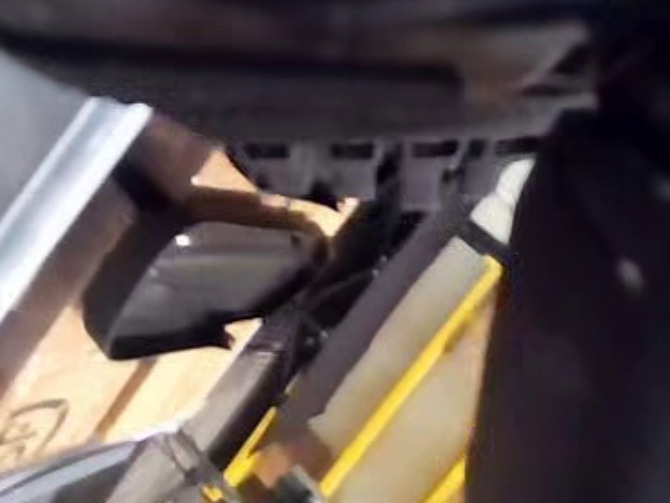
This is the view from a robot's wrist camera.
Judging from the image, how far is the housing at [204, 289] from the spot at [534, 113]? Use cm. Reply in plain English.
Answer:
I'd say 48.3 centimetres.
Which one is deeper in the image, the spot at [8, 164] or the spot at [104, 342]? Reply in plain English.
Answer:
My answer is the spot at [104, 342].
